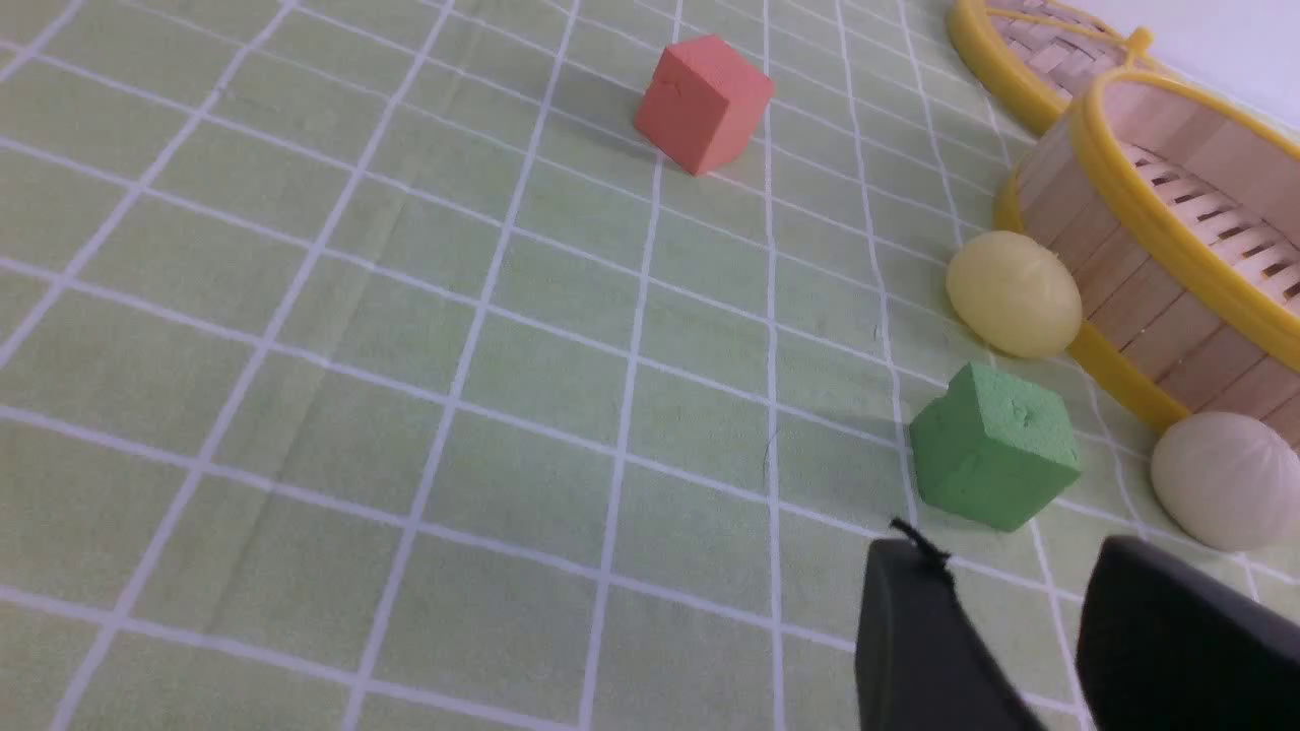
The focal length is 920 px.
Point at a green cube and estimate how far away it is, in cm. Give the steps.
Pixel: (995, 446)
Endpoints: (915, 417), (1075, 481)
Apparent size = √((1075 − 915)² + (481 − 417)²) = 172 px
True size ≈ 5.2 cm
Distance = focal length × true size ÷ apparent size = 920 × 5.2 ÷ 172 = 27.8 cm
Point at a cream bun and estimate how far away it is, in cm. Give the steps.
Pixel: (1224, 483)
Endpoints: (1224, 412), (1224, 551)
Apparent size = 551 − 412 = 139 px
True size ≈ 5.0 cm
Distance = focal length × true size ÷ apparent size = 920 × 5.0 ÷ 139 = 33.1 cm
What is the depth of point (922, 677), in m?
0.087
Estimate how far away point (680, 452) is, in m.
0.266
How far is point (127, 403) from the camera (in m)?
0.210
